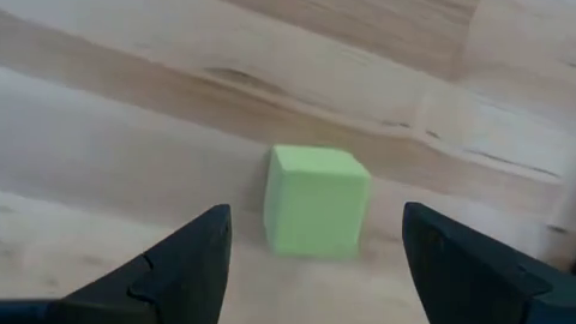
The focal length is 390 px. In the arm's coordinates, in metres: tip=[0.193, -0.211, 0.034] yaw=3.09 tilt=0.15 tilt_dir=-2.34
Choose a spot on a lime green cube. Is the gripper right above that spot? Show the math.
Lime green cube: pixel (313, 201)
Where the gripper would land: (310, 195)
Offset right in the picture ≈ 0.001 m
Offset up in the picture ≈ -0.002 m
Picture right, in the arm's axes = (cos(yaw), sin(yaw)) = (cos(3.09), sin(3.09)) = (-0.999, 0.052)
Picture up, in the arm's axes = (-sin(yaw), cos(yaw)) = (-0.052, -0.999)
Move = offset right × picture right + offset up × picture up = 0.001 × (-0.999, 0.052) + (-0.002) × (-0.052, -0.999) = (-0.001, 0.002) m
Target = tip + move = (0.193, -0.211) + (-0.001, 0.002) = (0.192, -0.209) m
Distance to move = √((-0.001)² + 0.002²) = 0.002 m
Lined up (within 0.02 m)? 0.002 < 0.02, so yes
